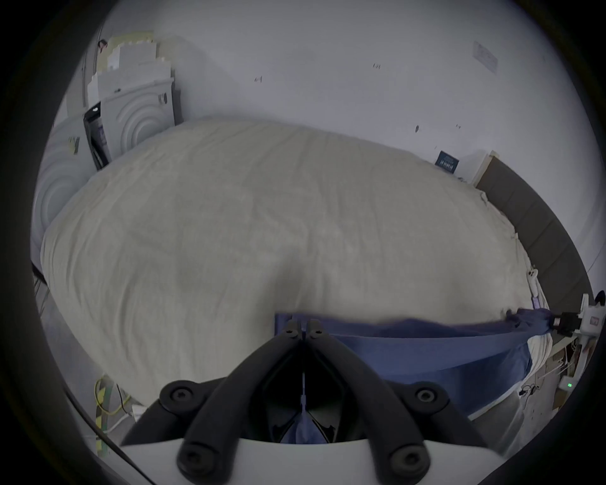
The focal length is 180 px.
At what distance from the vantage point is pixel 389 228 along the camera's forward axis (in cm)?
34.3

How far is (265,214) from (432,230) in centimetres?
39.1

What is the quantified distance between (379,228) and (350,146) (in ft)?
1.703

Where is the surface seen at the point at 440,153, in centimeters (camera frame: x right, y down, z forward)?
(88.5, -58.2, 84.4)

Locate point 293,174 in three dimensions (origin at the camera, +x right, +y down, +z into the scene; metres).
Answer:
(-0.026, -0.167, 0.416)

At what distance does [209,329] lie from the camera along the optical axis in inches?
6.87

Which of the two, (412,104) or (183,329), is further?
(412,104)

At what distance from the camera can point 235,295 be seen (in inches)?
8.23

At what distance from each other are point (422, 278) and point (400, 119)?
39.27 inches

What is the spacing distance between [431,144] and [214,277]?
50.78 inches

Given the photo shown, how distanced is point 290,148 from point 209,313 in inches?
21.09

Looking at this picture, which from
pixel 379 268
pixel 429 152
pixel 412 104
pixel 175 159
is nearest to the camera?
pixel 379 268

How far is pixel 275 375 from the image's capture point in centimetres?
6.1

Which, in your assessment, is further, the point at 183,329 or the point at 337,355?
the point at 183,329

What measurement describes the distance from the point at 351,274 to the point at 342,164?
38.9 cm

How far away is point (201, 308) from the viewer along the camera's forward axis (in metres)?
0.189

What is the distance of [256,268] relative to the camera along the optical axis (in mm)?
240

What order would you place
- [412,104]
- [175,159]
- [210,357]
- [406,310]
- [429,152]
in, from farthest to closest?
[429,152], [412,104], [175,159], [406,310], [210,357]

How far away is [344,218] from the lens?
33.5 cm

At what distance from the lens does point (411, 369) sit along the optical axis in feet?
0.529

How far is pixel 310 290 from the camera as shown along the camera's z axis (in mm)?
231

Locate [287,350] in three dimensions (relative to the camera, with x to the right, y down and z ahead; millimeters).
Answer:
(-8, 51, 75)

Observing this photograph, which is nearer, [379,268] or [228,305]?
[228,305]
